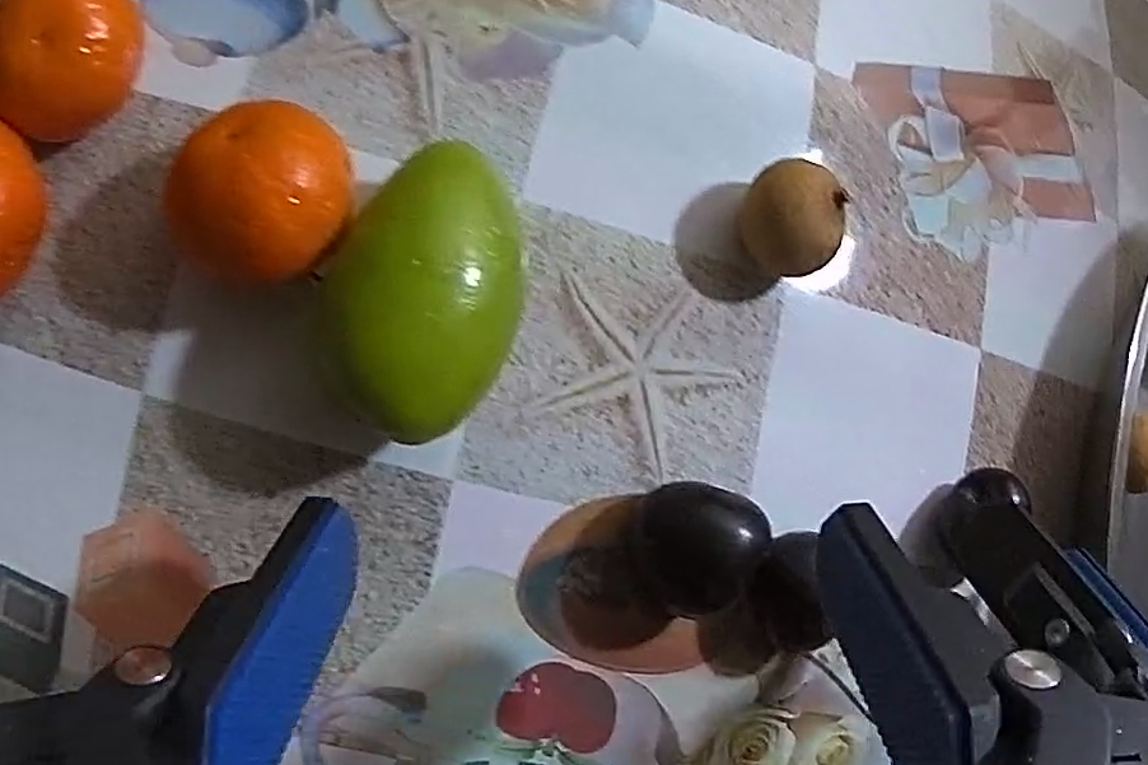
What's the actual width across the green mango located at x=421, y=295?
Answer:
The width of the green mango located at x=421, y=295 is 3.4 cm.
I need the width of the small brown fruit located at x=789, y=222.
Answer:
In reality, the small brown fruit located at x=789, y=222 is 2.6 cm wide.
How far away does the green mango located at x=421, y=295 sit from the point where this was shot?
Answer:
The green mango located at x=421, y=295 lies at roughly 12.4 cm from the camera.
